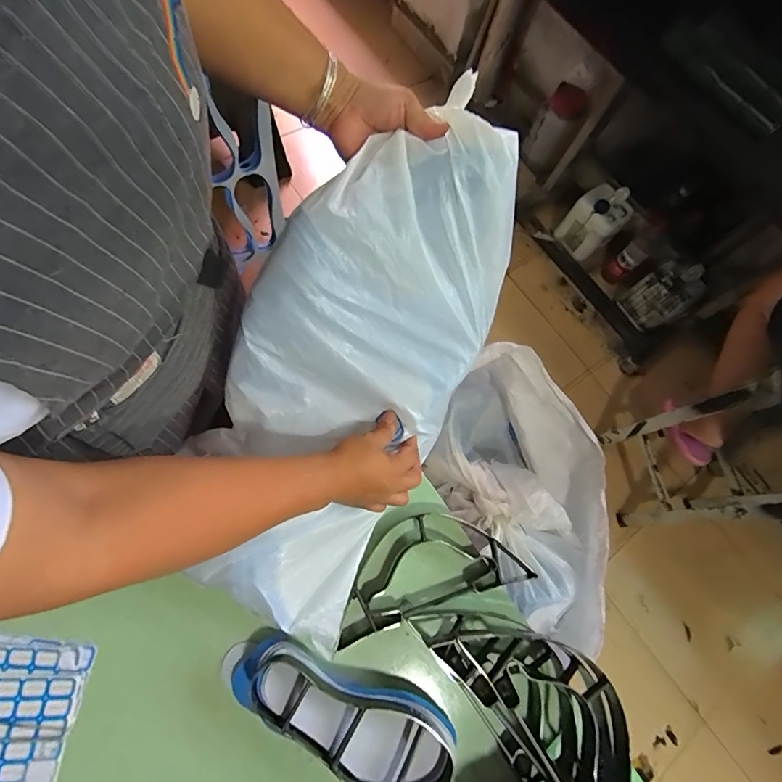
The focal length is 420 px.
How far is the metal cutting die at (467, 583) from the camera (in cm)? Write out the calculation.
Endpoints: (337, 649), (537, 574)
True size: about 29.2 cm
Size in the image = sqrt((537 - 337)^2 + (649 - 574)^2) = 214 px
Distance = focal length * true size / size in the image = 420 * 29.2 / 214 = 57.3 cm
